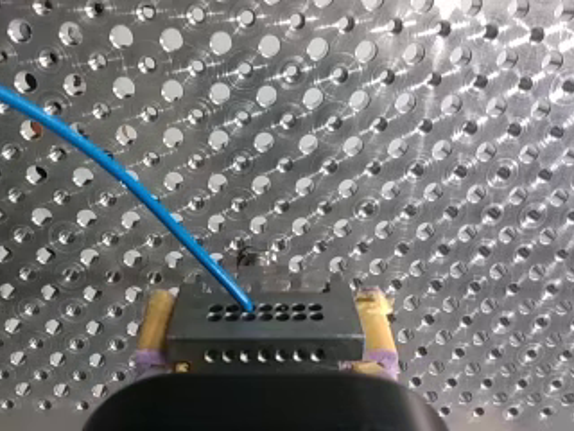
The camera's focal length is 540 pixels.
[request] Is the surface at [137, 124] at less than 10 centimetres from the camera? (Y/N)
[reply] N
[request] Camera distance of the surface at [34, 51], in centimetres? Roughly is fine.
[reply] 23
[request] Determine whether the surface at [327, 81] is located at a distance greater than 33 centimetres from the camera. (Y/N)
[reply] N
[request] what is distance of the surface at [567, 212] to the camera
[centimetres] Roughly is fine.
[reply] 27
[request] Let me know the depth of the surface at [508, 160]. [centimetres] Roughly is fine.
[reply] 26
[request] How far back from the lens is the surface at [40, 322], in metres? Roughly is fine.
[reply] 0.27
